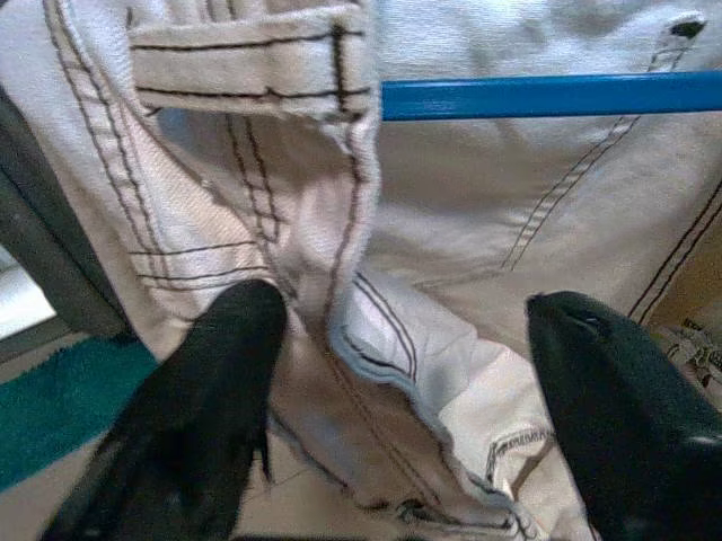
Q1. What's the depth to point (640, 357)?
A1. about 0.069 meters

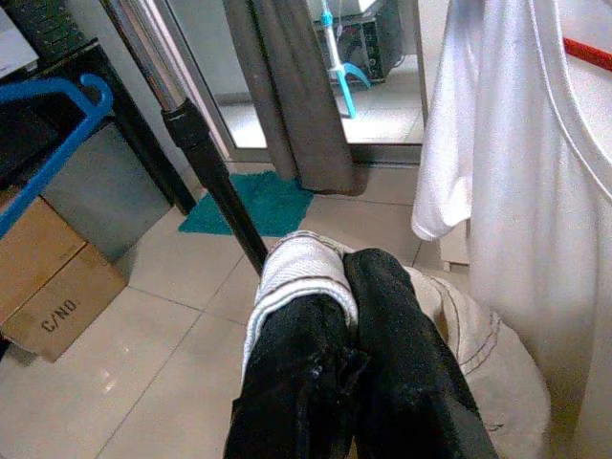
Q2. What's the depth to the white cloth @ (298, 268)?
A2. about 0.075 meters

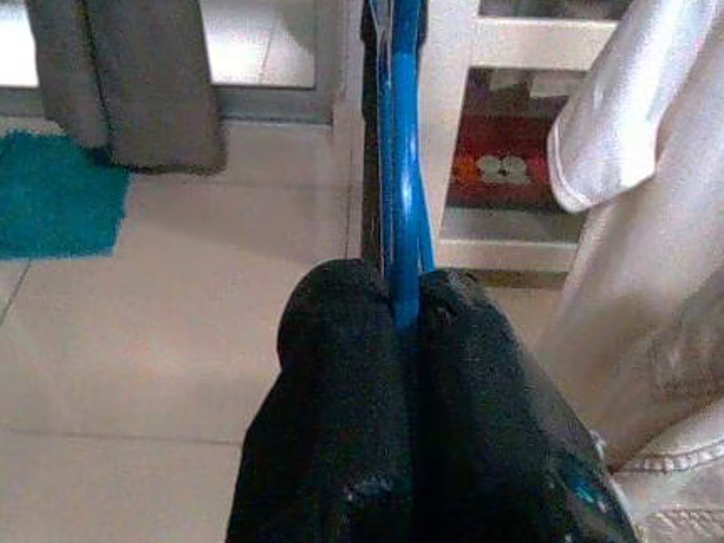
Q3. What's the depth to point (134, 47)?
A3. about 1.014 meters

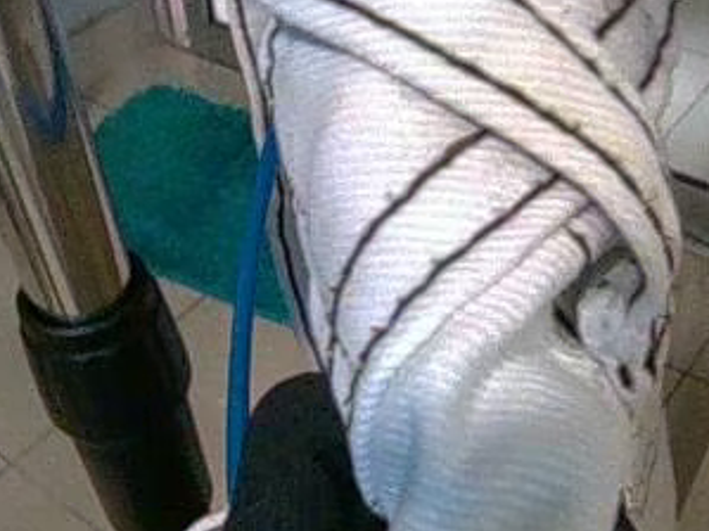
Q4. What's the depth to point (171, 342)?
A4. about 0.215 meters

